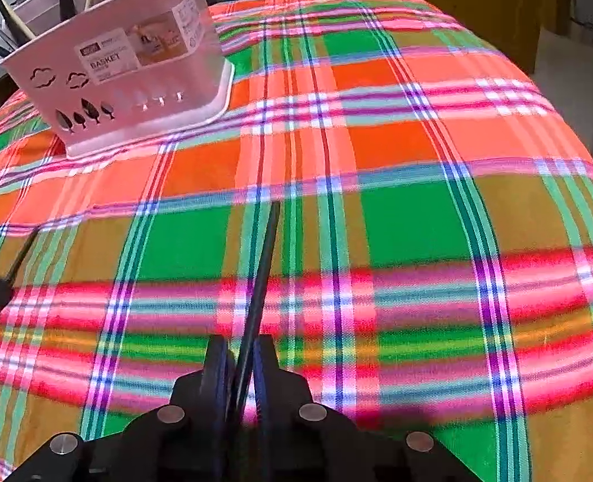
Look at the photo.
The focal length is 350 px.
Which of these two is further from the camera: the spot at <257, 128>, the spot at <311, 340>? spot at <257, 128>
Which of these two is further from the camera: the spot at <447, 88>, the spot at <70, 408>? spot at <447, 88>
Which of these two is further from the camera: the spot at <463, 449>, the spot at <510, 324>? spot at <510, 324>
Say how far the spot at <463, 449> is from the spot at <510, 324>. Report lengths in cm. 5.2
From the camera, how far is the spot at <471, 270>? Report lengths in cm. 12.9
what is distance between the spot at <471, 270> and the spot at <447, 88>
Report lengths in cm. 13.8
